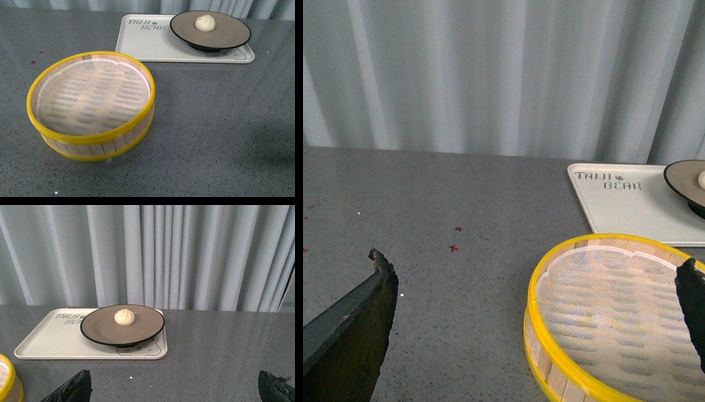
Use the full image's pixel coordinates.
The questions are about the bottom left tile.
What's the forward offset of the steamer at 0,393 from the fingertips along the tool axis?
(A) 11.2 inches (B) 3.2 inches (C) 6.0 inches
(C) 6.0 inches
How far do the fingertips need to slide left or right to match up with the steamer at 0,393?
(A) right 9.8 inches (B) left 9.8 inches
(B) left 9.8 inches
In the gripper's own coordinates, how far up or down is the steamer at 0,393 from its approach axis?
(A) down 7.0 inches (B) up 7.0 inches
(A) down 7.0 inches
